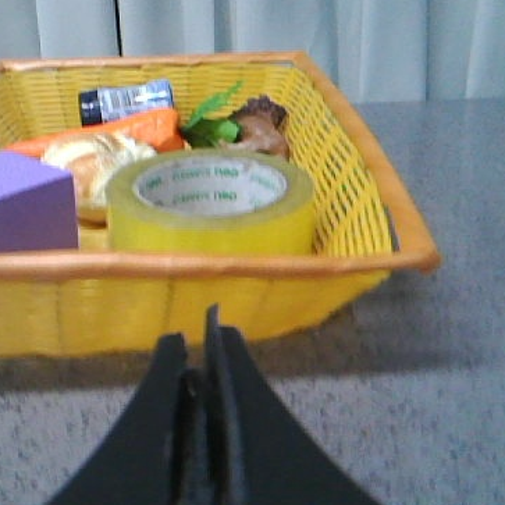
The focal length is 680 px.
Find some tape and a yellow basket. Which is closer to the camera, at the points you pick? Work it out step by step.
Tape: pixel (209, 199), depth ≈ 40.8 cm
Yellow basket: pixel (22, 98), depth ≈ 61.6 cm
Depths: 40.8 < 61.6
Closer: tape
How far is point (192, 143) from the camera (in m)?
0.55
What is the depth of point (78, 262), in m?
0.27
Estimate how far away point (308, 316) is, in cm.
30.5
